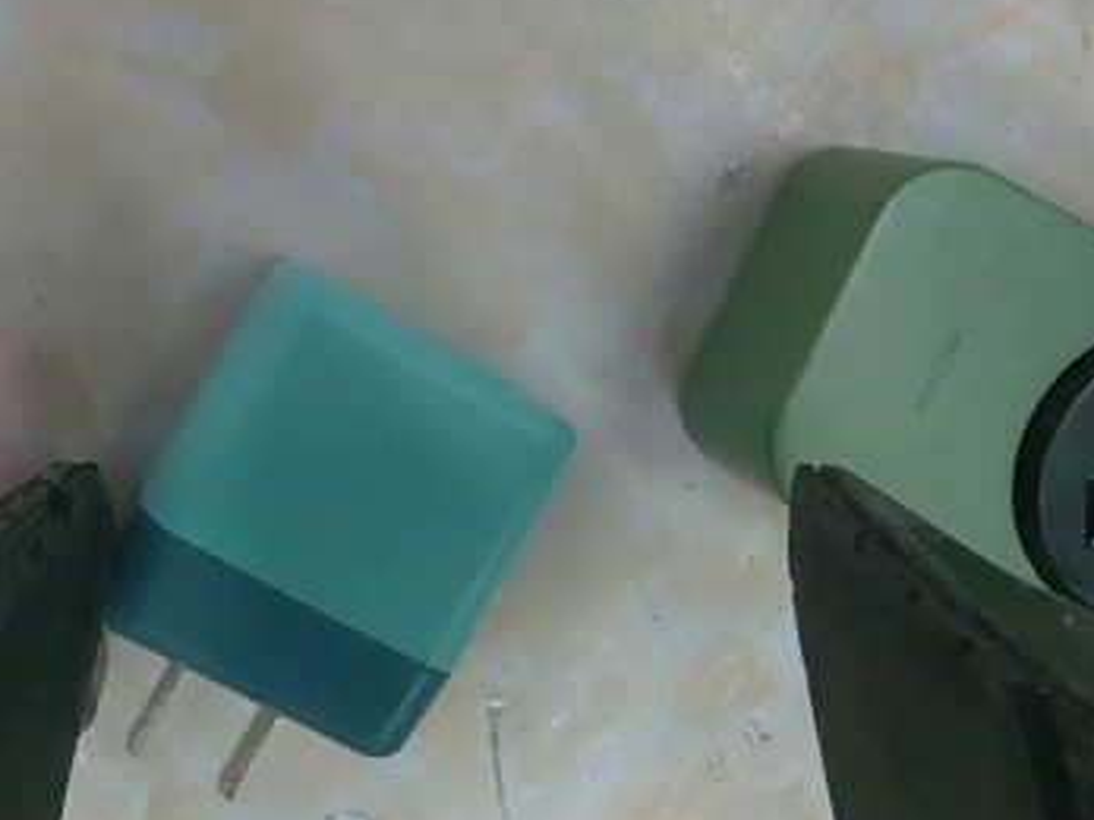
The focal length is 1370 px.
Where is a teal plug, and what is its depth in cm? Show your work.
Pixel: (354, 471)
Endpoints: (153, 470), (464, 644)
Span in the image = sqrt((464 - 153)**2 + (644 - 470)**2) = 356 px
True span ~ 4.0 cm
Distance from the camera = focal length * true span / span in the image = 1370 * 4.0 / 356 = 15.4 cm
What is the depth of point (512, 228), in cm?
17.6
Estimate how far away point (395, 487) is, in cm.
15.1
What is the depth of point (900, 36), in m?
0.18
